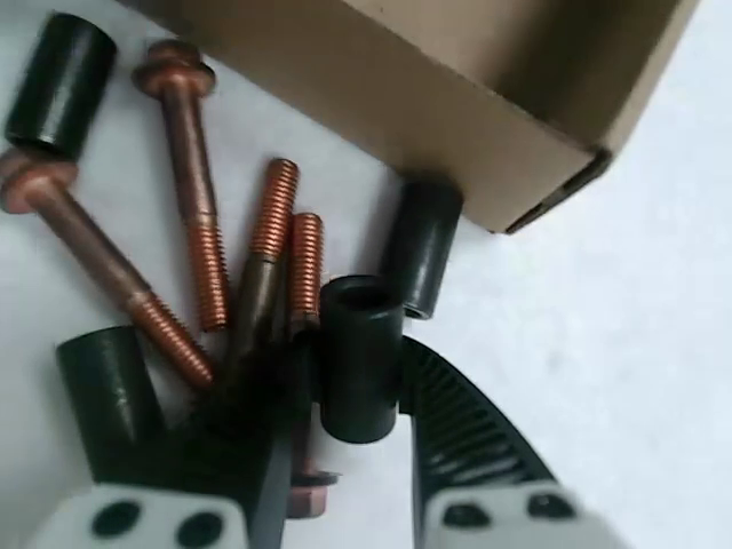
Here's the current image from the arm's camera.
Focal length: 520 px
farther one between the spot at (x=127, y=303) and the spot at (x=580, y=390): the spot at (x=580, y=390)
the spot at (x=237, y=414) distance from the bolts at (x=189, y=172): 68 millimetres
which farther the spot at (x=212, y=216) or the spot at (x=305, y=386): the spot at (x=212, y=216)
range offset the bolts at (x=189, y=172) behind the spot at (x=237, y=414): 37 millimetres
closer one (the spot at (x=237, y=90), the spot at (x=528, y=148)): the spot at (x=528, y=148)
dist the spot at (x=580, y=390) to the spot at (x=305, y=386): 83 millimetres
